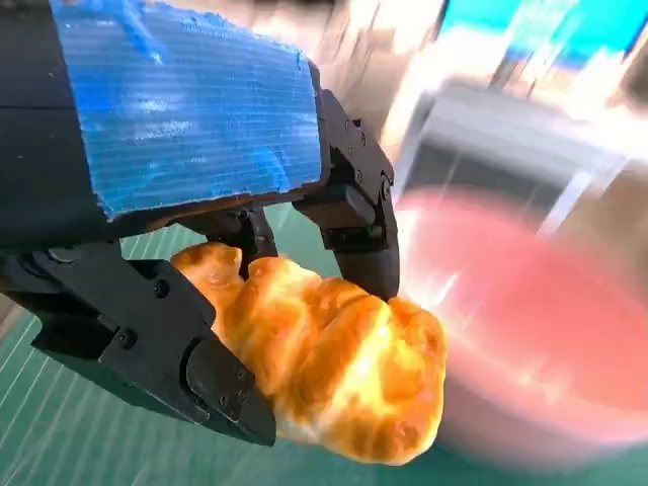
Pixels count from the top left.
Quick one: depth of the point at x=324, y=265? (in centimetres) 41.3 centimetres or so.
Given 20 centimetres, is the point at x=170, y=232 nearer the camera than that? No.
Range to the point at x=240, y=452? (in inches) Roughly 8.8 inches from the viewpoint.
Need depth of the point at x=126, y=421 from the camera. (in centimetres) It's about 22.3 centimetres away.
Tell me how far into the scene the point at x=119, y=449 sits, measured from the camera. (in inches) Roughly 8.3 inches.
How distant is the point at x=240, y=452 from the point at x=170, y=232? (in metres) I get 0.242 metres.
